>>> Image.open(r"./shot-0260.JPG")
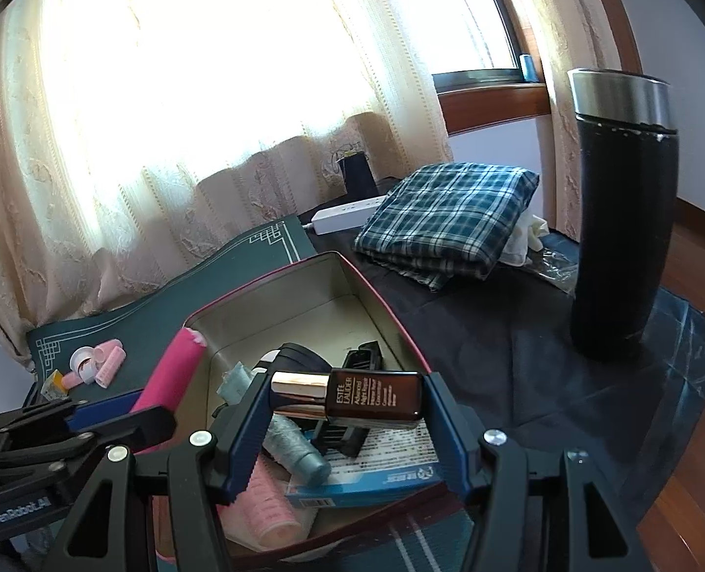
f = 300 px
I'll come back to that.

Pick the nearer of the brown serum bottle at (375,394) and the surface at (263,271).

The brown serum bottle at (375,394)

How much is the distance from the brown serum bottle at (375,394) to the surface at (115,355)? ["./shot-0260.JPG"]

Approx. 46.5 cm

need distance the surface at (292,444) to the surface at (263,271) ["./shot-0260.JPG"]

Approx. 34.7 cm

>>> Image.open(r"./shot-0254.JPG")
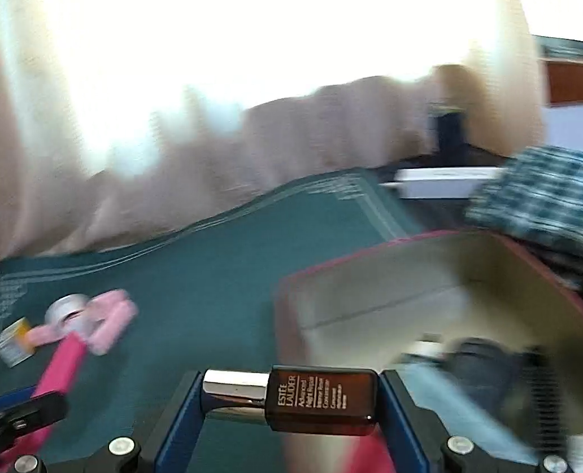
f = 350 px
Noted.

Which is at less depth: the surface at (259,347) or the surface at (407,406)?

The surface at (407,406)

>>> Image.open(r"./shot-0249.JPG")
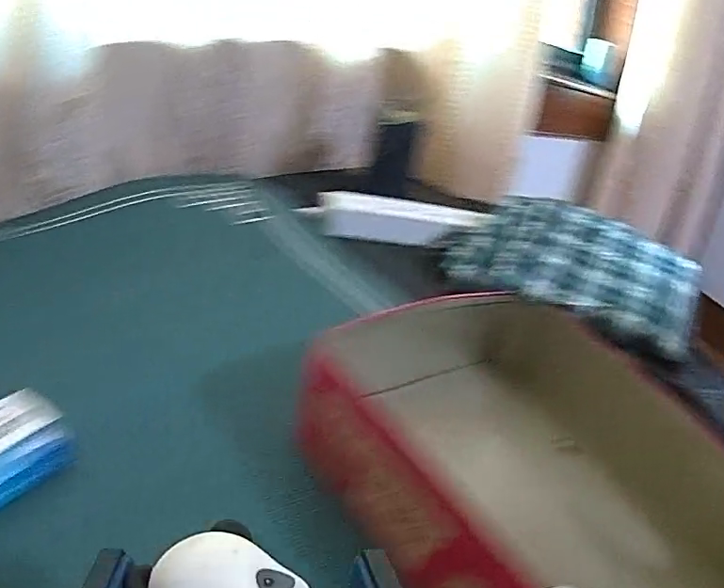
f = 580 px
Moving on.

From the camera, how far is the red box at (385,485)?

Approx. 23.9 cm

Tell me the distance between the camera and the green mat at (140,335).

Approx. 34.6 cm

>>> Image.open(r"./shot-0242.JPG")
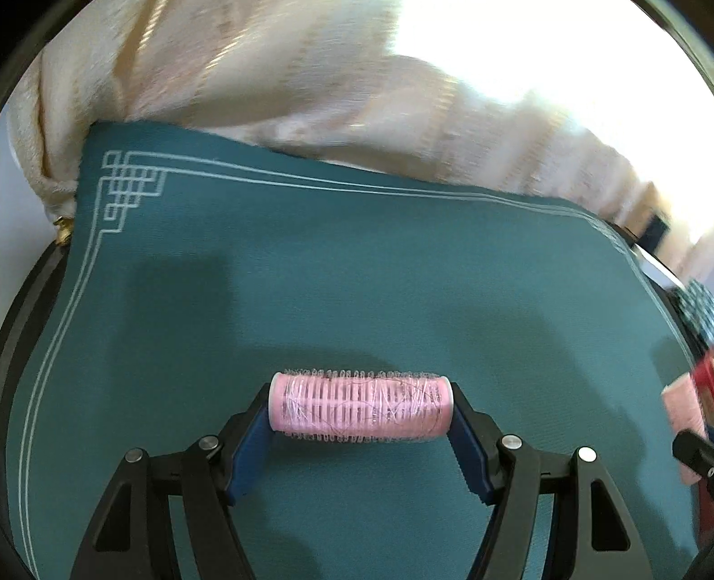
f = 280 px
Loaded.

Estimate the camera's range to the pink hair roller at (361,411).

Approx. 9.2 cm

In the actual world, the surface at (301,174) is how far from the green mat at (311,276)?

Approx. 14.9 cm

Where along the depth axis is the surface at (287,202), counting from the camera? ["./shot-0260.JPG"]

Approx. 61.1 cm

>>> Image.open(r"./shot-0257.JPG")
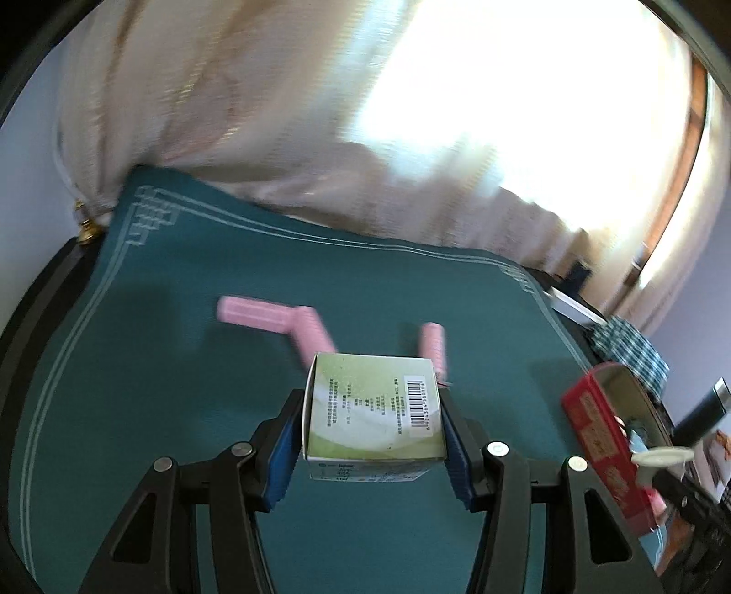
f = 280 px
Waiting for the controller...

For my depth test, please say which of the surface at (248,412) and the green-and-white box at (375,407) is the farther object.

The surface at (248,412)

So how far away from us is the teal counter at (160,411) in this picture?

Approx. 17.5 cm

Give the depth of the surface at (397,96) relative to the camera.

Approx. 29.6 cm

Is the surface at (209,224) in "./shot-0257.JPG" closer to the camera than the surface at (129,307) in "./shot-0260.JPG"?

Yes

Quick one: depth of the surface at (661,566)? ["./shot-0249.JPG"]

Approx. 26.5 cm

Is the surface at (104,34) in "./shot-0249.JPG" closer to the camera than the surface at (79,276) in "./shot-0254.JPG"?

Yes

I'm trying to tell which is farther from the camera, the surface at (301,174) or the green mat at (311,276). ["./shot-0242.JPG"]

The surface at (301,174)

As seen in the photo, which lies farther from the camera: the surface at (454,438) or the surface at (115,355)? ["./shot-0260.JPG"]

The surface at (115,355)

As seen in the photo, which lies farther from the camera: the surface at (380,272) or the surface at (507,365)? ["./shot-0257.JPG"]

The surface at (380,272)

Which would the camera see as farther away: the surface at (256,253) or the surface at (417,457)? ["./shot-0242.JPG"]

The surface at (256,253)

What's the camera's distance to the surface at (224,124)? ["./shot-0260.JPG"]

Approx. 48.7 cm

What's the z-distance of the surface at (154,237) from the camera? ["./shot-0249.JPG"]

Approx. 45.7 cm

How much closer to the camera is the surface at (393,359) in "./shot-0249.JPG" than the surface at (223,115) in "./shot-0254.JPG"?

16.5 cm

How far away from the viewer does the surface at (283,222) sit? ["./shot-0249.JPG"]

Approx. 52.1 cm

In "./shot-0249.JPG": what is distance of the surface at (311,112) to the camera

Approx. 64.5 cm

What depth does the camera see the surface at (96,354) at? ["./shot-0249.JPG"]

Approx. 32.3 cm

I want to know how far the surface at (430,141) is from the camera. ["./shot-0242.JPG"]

Approx. 27.0 cm

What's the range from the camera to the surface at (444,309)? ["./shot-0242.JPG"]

Approx. 14.9 cm

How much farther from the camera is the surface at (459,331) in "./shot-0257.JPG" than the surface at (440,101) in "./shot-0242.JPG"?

12.2 cm

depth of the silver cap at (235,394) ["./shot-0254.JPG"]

Approx. 10.2 cm

